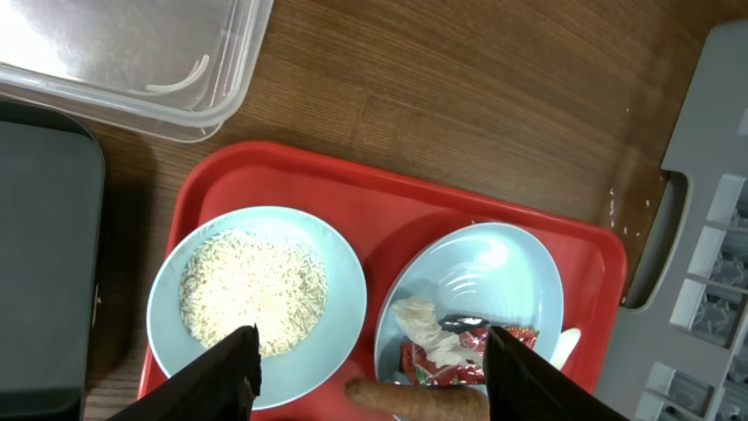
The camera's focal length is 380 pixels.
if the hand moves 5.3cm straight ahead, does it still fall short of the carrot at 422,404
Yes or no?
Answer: Yes.
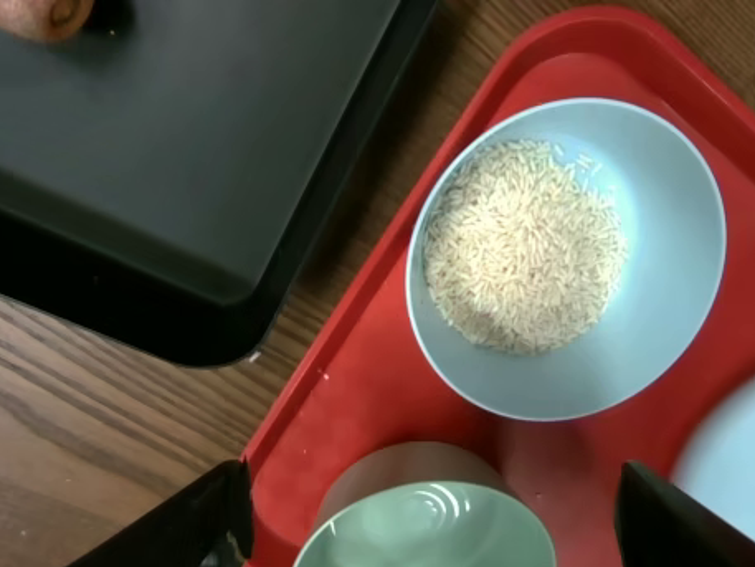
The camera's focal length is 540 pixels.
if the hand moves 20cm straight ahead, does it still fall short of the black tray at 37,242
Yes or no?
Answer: No.
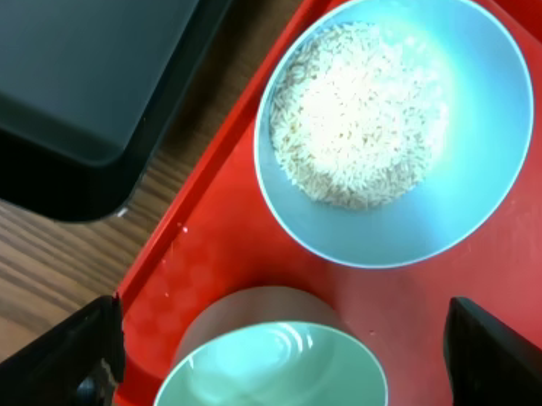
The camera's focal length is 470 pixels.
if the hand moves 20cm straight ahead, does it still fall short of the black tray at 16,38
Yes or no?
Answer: No.
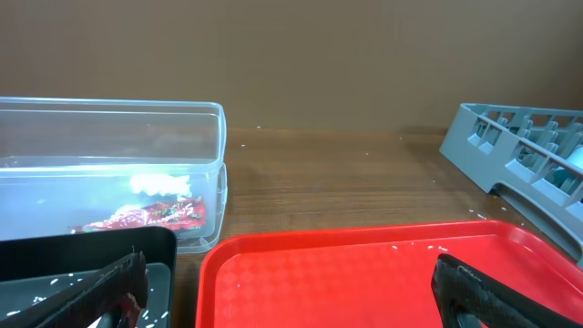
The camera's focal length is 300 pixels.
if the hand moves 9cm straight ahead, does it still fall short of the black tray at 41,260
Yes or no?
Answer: Yes.
